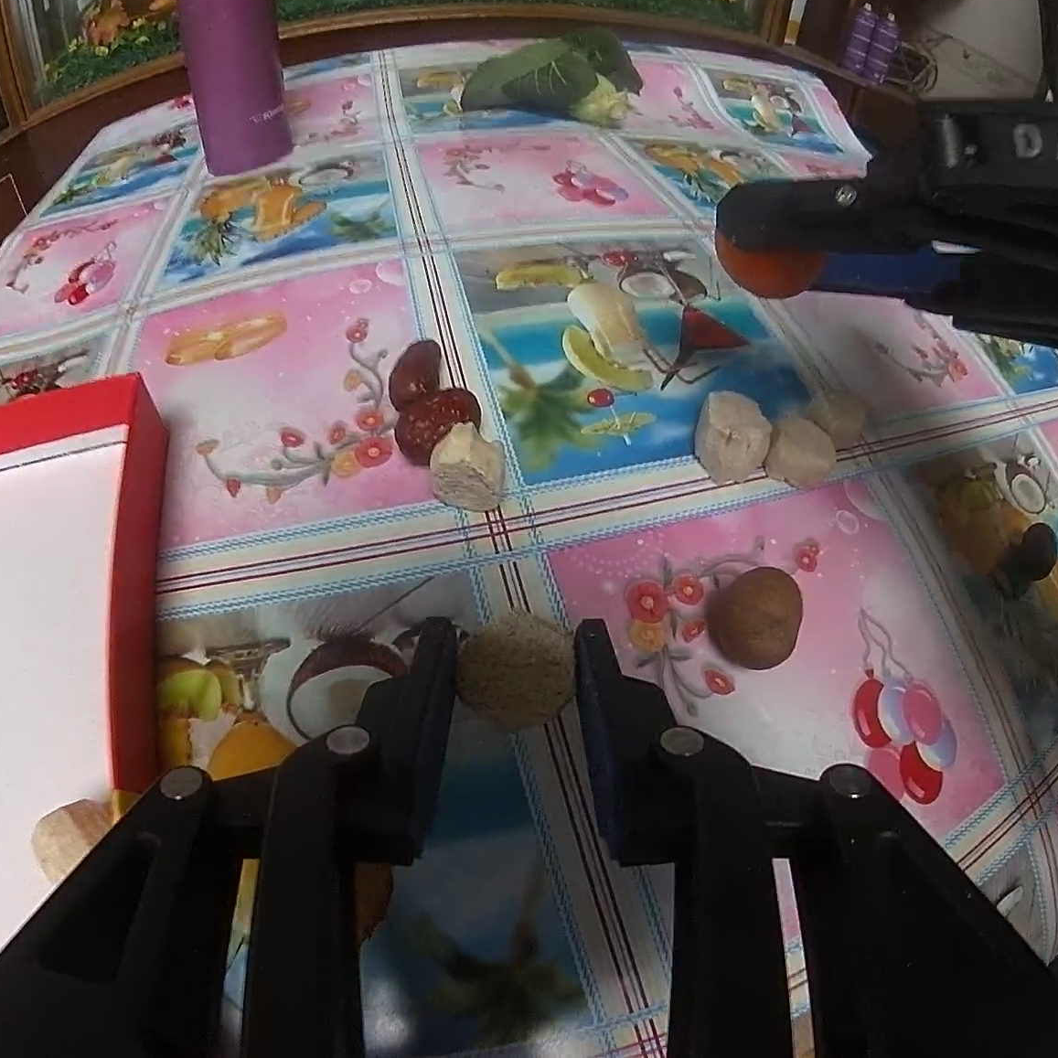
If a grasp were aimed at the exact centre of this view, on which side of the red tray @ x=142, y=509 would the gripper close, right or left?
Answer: right
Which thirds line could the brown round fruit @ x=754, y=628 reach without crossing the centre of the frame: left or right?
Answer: right
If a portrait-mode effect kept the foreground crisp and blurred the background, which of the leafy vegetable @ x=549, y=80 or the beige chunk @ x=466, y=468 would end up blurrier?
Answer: the leafy vegetable
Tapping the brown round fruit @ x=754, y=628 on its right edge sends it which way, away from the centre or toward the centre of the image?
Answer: toward the centre
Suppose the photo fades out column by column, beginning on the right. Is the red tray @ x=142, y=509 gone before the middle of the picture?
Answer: no
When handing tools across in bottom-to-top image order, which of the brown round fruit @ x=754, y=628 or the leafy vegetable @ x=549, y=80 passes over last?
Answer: the leafy vegetable
